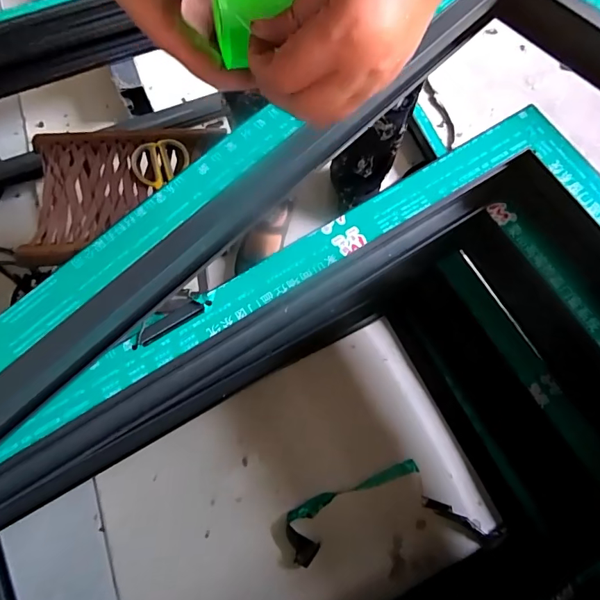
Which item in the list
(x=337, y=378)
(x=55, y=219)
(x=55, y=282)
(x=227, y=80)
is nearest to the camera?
(x=227, y=80)

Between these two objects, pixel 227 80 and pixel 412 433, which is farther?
pixel 412 433

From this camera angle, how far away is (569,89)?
110.2 centimetres

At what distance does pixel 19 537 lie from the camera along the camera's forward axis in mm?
784

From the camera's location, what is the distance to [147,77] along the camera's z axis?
3.574 ft

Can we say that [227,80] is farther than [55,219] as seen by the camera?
No

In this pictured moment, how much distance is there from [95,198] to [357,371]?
22.84 inches

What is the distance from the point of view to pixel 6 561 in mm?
769

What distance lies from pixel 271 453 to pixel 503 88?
1.061 metres

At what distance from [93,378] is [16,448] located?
9.0cm

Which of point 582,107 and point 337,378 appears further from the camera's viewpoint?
point 582,107

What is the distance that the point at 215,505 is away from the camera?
80.9 centimetres

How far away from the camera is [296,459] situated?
84.8 cm

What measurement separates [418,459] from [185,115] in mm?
899

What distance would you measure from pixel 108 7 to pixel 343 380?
3.084 feet

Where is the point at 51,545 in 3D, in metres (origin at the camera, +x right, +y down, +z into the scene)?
(-0.447, 0.442, 0.788)

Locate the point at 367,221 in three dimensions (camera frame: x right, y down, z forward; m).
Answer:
(0.073, -0.085, 0.474)

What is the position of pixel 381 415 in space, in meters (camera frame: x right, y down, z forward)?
(0.161, 0.228, 0.863)

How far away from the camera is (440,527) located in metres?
0.794

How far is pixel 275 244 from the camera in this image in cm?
91.0

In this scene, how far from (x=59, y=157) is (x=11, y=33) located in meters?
0.450

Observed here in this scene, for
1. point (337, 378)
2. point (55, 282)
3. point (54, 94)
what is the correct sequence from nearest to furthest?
point (55, 282)
point (337, 378)
point (54, 94)

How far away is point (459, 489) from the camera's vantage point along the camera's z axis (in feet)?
2.656
